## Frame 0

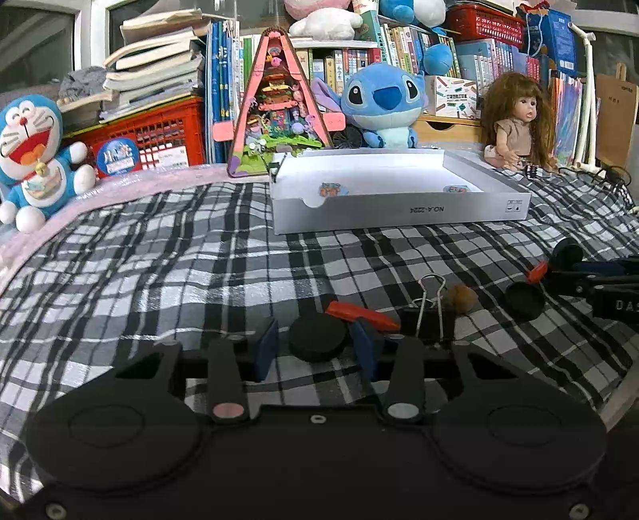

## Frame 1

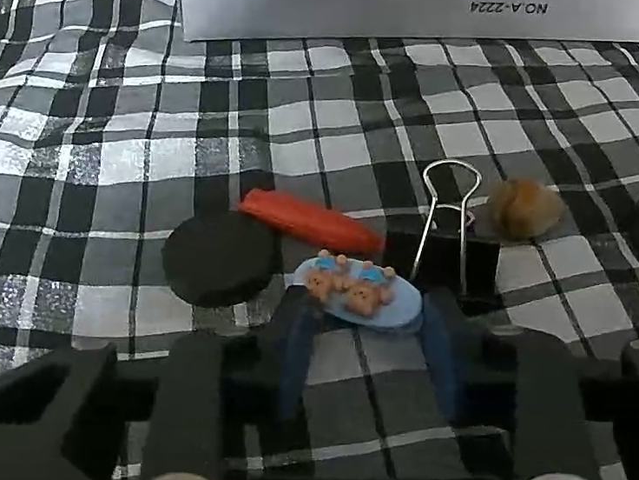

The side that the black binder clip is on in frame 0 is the right.
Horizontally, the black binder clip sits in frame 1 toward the right.
